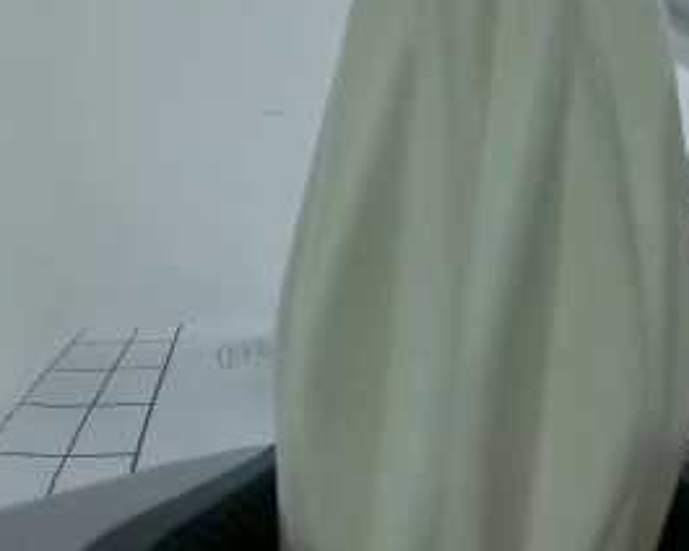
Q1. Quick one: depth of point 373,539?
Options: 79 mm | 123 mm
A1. 79 mm

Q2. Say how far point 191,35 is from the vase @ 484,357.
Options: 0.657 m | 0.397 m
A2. 0.657 m

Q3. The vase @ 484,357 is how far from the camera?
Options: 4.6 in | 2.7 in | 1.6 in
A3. 2.7 in

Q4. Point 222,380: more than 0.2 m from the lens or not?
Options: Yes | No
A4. Yes

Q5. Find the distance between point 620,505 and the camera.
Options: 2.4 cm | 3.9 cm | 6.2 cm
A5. 6.2 cm

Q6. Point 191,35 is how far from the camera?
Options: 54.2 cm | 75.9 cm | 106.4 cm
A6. 54.2 cm

